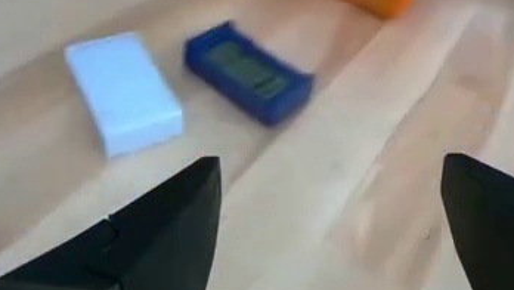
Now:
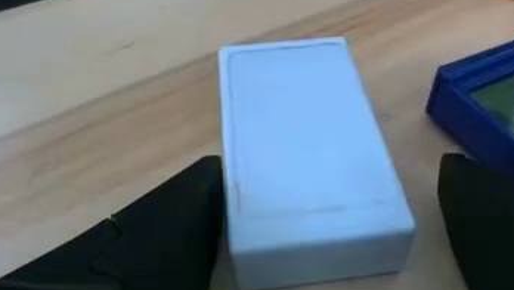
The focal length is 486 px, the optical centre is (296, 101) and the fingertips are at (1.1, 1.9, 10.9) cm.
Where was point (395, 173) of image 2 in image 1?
[171, 92]
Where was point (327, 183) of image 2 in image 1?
[141, 102]
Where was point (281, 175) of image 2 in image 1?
[118, 102]
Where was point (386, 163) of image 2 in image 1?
[166, 89]
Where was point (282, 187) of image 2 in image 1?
[120, 107]
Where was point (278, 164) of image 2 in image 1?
[115, 98]
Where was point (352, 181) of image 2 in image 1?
[152, 99]
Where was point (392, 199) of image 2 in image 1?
[170, 103]
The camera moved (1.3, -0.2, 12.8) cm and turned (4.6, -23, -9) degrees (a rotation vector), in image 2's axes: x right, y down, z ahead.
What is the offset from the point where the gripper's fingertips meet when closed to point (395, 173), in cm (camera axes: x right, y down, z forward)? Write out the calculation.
In image 1: (171, 92)
Lens distortion: small
With the camera's turn undone = (171, 92) rotated by (-4.6, 23, 9) degrees = (368, 127)
Disparity in y = 127 − 173 = -46 px
Pixels from centre = 127 − 101 = 26 px
Depth = (focal length × move down − pixels from centre × move ahead) / disparity = (486 × (-0.2) − 26 × 12.8) / (-46) = (-97.2 − 332.8) / (-46) = -430 / (-46) = 9.3 cm
Right of the camera = (x − centre x) × depth / focal length = (395 − 296) × 9.3 / 486 = 1.9 cm
Down from the camera = (y − centre y) × depth / focal length = (173 − 101) × 9.3 / 486 = 1.4 cm
Offset = (right, down, depth) − fingertips = (1.9, 1.4, 9.3) − (1.1, 1.9, 10.9) = (0.8, -0.5, -1.6) cm
Between the fingers? yes
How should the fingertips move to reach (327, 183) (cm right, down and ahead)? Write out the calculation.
In image 1: (141, 102)
Lens distortion: small
With the camera's turn undone = (141, 102) rotated by (-4.6, 23, 9) degrees = (339, 132)
Disparity in y = 132 − 183 = -51 px
Pixels from centre = 132 − 101 = 31 px
Depth = (focal length × move down − pixels from centre × move ahead) / disparity = (486 × (-0.2) − 31 × 12.8) / (-51) = (-97.2 − 396.8) / (-51) = -494 / (-51) = 9.7 cm
Right of the camera = (x − centre x) × depth / focal length = (327 − 296) × 9.7 / 486 = 0.6 cm
Down from the camera = (y − centre y) × depth / focal length = (183 − 101) × 9.7 / 486 = 1.6 cm
Offset = (right, down, depth) − fingertips = (0.6, 1.6, 9.7) − (1.1, 1.9, 10.9) = (-0.5, -0.3, -1.2) cm
Between the fingers? yes
